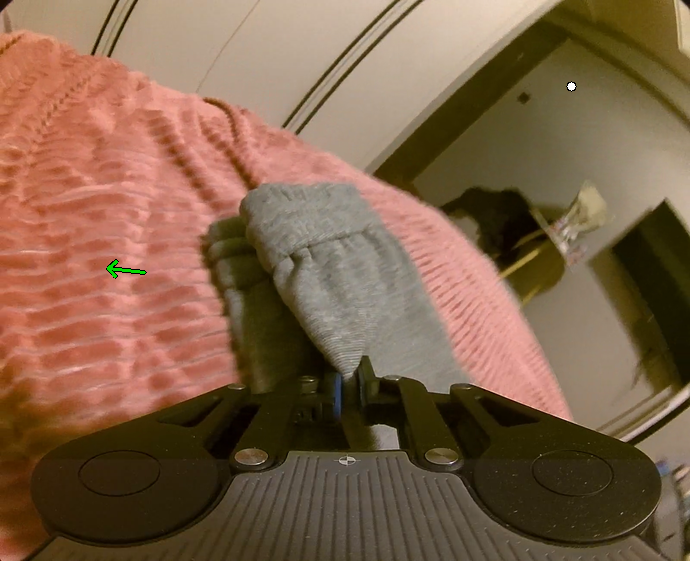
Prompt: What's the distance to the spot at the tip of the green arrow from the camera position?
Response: 14.6 centimetres

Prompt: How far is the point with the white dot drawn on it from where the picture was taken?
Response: 166.8 centimetres

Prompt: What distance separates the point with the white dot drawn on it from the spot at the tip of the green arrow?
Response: 282.5 centimetres

